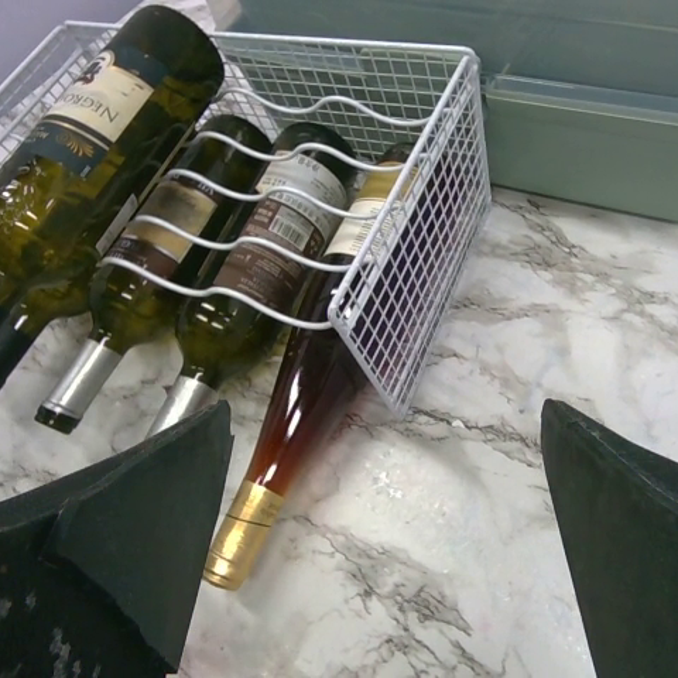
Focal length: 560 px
**Question:** Which is the farther of the gold cap at pixel (x=246, y=526) and the green wine bottle at pixel (x=82, y=168) from the gripper's fingertips?
**Answer:** the green wine bottle

**Question:** To bring the rack at pixel (x=383, y=95) to the green wine bottle at pixel (x=82, y=168), is the motion to the right or to the left in the image?
**Answer:** left

**Question:** In the image, does the rack at pixel (x=383, y=95) appear up or down from the gold cap at pixel (x=246, y=526)?
**Answer:** up

**Question:** Moving 50 centimeters along the pointing direction, do the gripper's fingertips undershoot the rack at pixel (x=383, y=95)? Answer yes or no.
**Answer:** no

